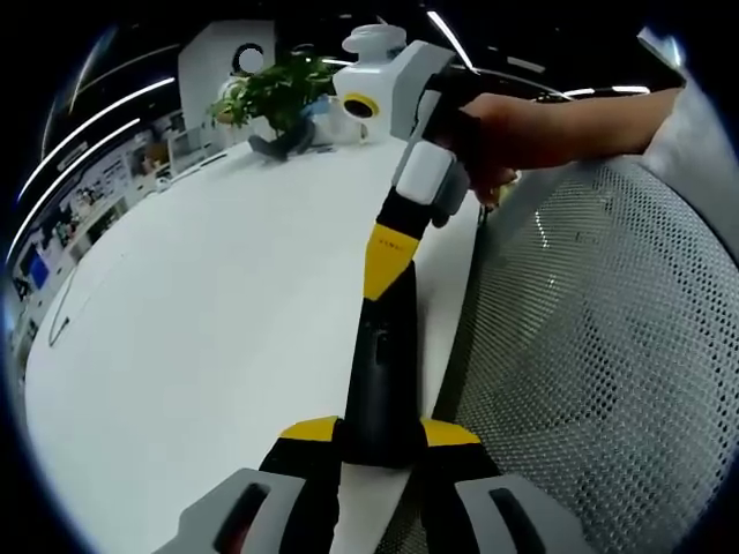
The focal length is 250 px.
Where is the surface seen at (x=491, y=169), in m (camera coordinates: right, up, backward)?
(0.073, 0.084, -0.136)

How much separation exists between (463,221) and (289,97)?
0.567m

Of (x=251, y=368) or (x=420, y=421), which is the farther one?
(x=251, y=368)

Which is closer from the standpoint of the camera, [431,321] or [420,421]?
[420,421]

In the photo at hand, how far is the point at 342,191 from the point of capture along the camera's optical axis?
0.329 meters

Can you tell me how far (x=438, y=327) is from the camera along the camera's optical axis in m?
0.164

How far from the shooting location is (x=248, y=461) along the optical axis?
4.05 inches

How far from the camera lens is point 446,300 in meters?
0.179

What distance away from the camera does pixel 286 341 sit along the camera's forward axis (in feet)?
0.530

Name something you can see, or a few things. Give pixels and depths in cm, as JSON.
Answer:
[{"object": "white counter", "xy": [208, 312], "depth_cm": 17.9}, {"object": "black remote", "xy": [383, 375], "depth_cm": 11.5}]

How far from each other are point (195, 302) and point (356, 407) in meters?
0.191

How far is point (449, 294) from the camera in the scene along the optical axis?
0.183 meters

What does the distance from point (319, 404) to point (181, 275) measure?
0.763 feet

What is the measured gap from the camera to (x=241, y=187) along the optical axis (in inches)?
15.12

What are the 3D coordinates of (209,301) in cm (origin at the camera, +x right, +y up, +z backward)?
(-16.1, -0.6, -18.8)

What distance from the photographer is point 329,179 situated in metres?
0.366

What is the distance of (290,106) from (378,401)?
0.684m

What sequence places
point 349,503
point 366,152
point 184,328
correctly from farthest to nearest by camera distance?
point 366,152 > point 184,328 > point 349,503
